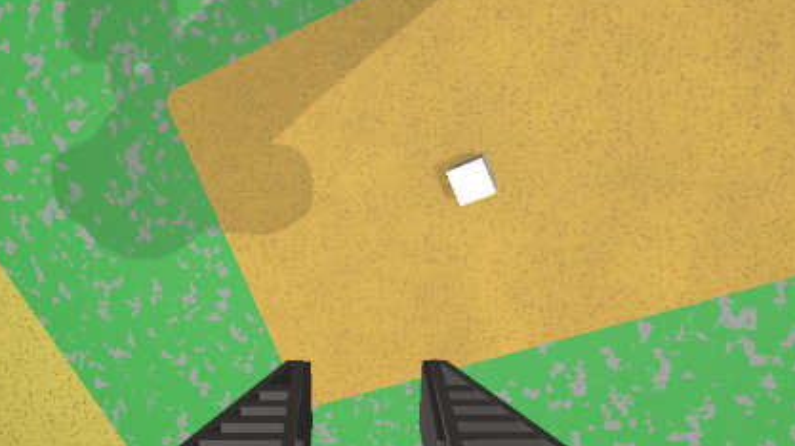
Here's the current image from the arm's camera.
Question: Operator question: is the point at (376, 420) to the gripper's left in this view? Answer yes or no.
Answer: no

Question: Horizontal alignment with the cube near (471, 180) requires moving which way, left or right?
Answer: right

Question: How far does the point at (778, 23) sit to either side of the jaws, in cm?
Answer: 23.4 to the right

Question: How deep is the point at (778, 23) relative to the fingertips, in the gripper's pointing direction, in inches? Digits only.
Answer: 10.2

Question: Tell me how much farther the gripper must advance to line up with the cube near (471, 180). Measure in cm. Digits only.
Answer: 26.5

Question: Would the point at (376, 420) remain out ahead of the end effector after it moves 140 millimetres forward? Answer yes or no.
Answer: yes

